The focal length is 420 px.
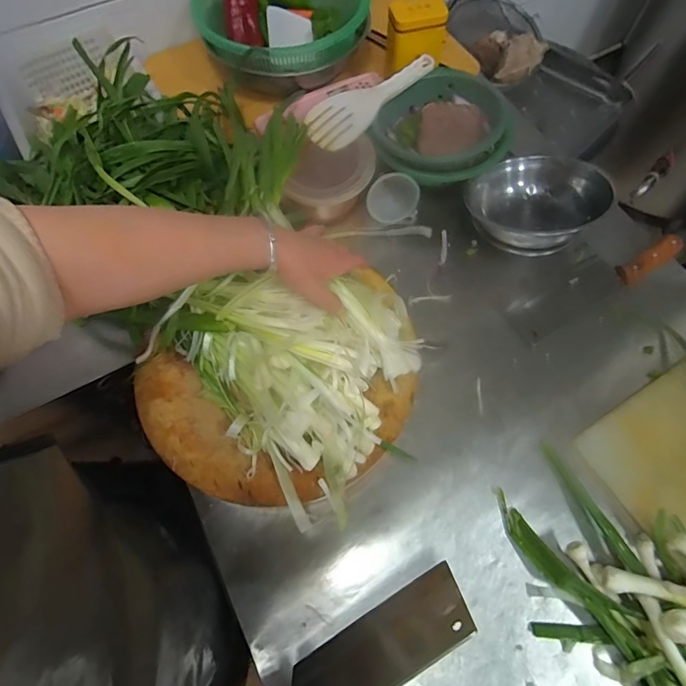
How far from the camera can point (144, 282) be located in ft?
1.10

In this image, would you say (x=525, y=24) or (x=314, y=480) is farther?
(x=525, y=24)

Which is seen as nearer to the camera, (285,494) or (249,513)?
(285,494)

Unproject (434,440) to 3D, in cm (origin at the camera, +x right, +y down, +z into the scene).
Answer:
(12.3, 13.1, 56.0)

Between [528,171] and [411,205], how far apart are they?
192 mm

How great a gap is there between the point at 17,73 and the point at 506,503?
106.9 cm

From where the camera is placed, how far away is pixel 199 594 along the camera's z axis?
17.77 inches

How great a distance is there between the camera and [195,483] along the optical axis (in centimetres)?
48.0

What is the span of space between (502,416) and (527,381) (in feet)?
0.21

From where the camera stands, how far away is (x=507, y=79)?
97.1 cm

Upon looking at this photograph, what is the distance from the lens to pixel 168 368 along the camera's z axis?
53.8 cm

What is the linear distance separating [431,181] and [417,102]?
0.17 m

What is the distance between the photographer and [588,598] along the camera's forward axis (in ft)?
1.52

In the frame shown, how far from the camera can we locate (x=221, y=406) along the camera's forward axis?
0.51m

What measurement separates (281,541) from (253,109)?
738mm

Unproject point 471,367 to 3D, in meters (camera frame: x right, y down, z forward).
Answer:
(0.182, 0.034, 0.592)

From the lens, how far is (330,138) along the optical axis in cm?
66.5

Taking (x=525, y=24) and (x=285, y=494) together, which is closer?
(x=285, y=494)

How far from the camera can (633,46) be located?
1.56 metres

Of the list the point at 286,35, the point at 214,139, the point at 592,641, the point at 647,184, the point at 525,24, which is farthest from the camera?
the point at 647,184

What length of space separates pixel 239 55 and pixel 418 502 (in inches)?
28.92

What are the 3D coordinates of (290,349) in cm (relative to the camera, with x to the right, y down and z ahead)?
(-5.7, 0.7, 45.8)

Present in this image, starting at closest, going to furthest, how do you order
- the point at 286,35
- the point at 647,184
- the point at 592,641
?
the point at 592,641
the point at 286,35
the point at 647,184
